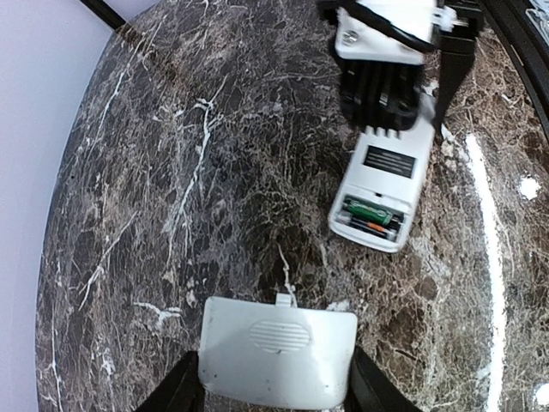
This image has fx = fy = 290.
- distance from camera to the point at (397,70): 9.6 cm
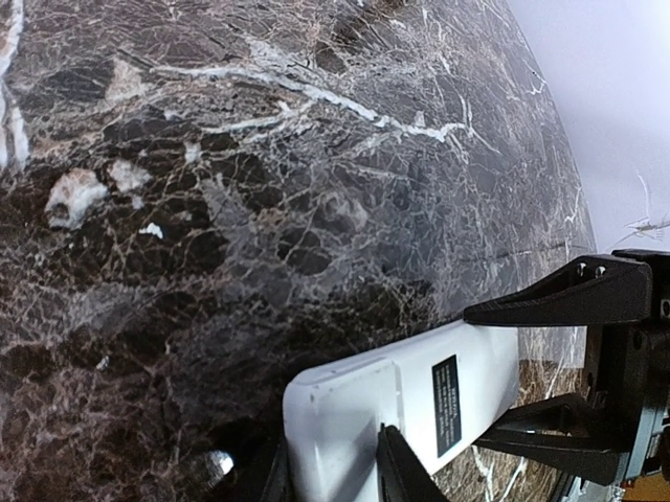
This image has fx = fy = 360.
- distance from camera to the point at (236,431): 8.9 cm
